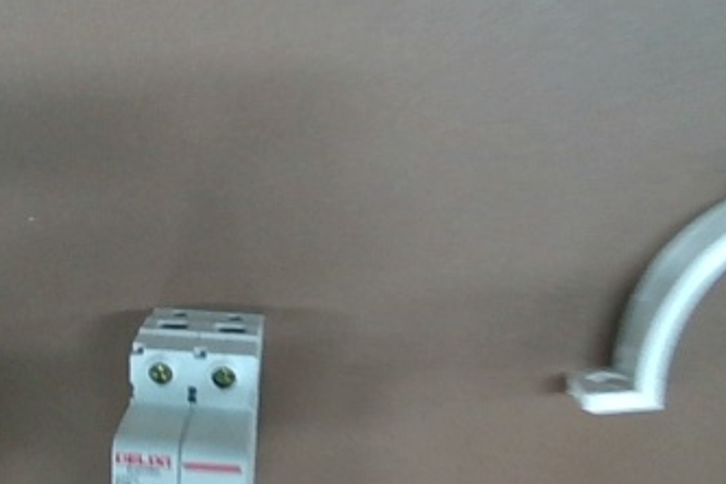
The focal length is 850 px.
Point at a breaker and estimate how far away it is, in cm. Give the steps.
Pixel: (188, 456)
Edges: (111, 453), (255, 462)
Span in pixels = sqrt((255 - 111)**2 + (462 - 453)**2) = 144 px
Real span ~ 3.7 cm
Depth = focal length * real span / span in pixels = 850 * 3.7 / 144 = 21.8 cm
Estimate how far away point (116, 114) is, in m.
0.256
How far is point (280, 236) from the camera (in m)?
0.262
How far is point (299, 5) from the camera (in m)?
0.245
